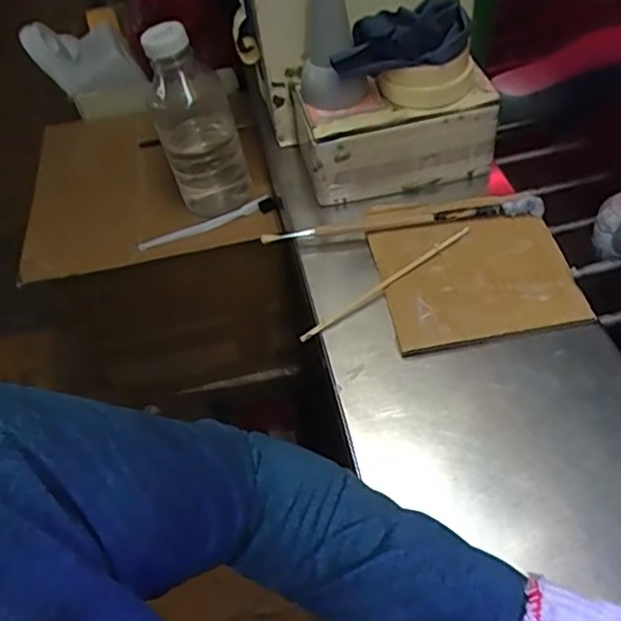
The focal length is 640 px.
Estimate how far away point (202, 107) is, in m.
0.706
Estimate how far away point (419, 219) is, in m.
0.622
